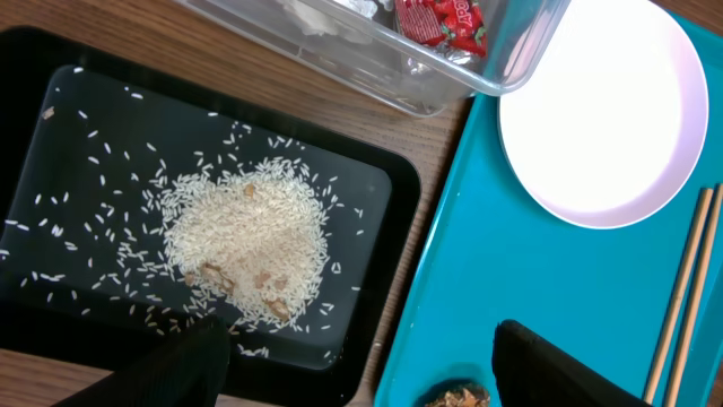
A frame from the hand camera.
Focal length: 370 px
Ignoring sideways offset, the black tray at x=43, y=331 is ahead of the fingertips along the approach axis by 0.106 meters.
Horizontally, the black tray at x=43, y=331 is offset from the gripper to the left.
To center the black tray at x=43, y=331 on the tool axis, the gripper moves 0.209 meters left and 0.108 meters down.
